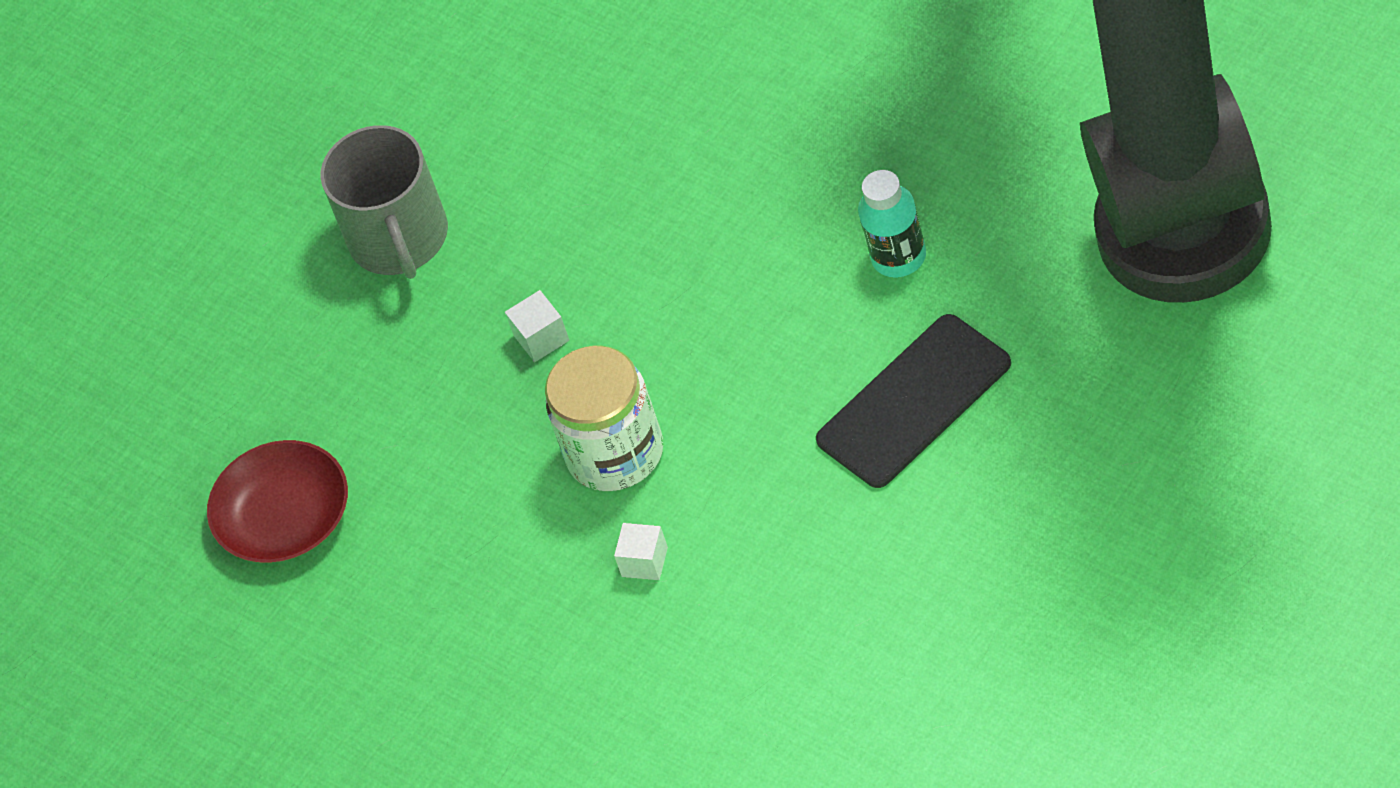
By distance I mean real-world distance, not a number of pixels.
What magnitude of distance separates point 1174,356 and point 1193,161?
6.76 inches

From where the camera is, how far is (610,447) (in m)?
4.015

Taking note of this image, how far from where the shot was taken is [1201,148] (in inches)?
155.71

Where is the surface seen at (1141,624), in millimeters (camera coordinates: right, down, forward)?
(338, 177, 3913)

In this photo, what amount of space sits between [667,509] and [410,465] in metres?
0.222

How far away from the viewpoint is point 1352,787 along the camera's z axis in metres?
3.801

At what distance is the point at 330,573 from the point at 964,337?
1.772 ft

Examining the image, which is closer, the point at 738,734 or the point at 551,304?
the point at 738,734

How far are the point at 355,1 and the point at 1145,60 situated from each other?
2.819ft

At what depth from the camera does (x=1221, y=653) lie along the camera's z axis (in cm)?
388.5

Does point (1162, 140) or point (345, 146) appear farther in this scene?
point (345, 146)

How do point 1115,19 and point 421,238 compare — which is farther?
point 421,238

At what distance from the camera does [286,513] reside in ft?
13.491

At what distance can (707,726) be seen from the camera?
393.2 centimetres

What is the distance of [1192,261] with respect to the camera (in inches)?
159.46

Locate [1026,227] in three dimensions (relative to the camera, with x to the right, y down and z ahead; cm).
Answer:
(26.5, -13.5, 414.2)

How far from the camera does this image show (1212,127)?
12.969 feet
